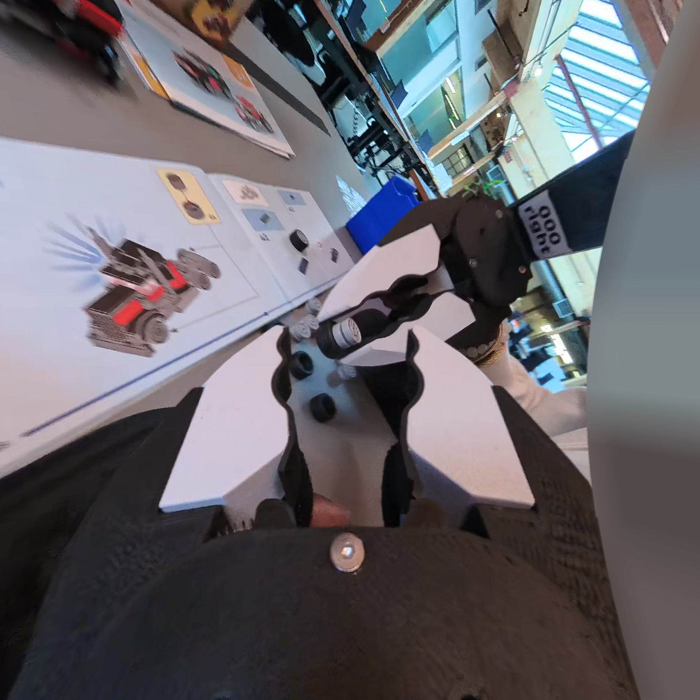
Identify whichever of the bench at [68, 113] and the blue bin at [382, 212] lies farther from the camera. blue bin
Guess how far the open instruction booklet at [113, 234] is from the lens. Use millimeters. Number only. 154
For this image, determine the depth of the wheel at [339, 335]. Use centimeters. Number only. 15.7
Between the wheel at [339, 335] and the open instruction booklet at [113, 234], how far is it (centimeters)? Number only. 12.9
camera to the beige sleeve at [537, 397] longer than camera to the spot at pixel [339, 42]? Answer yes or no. no
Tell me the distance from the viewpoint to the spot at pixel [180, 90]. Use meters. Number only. 0.256
